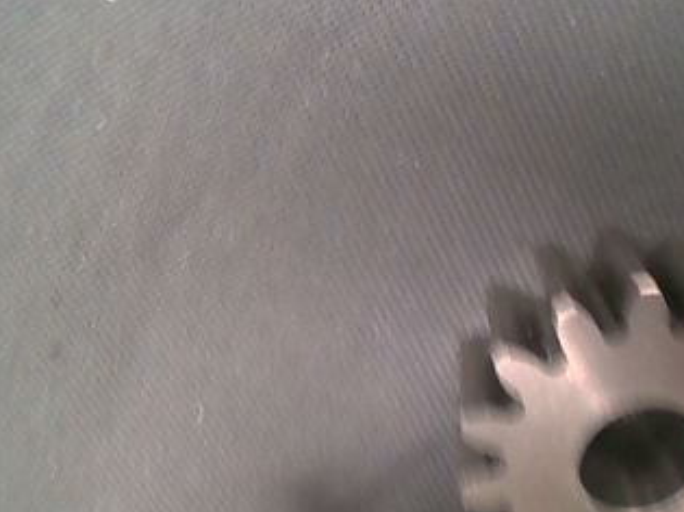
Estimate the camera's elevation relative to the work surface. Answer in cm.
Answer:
10.7
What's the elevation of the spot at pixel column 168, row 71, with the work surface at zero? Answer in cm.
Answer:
0.0
